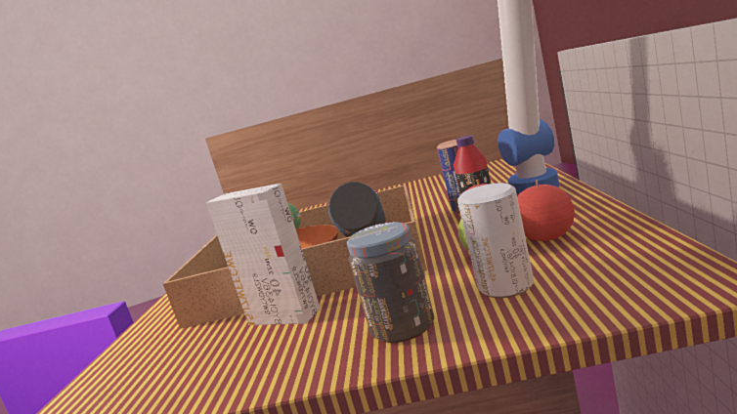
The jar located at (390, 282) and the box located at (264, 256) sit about 19.9 centimeters from each other.
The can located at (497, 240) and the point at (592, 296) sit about 11.3 centimeters from each other.
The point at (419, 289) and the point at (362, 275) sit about 6.4 centimeters from each other.
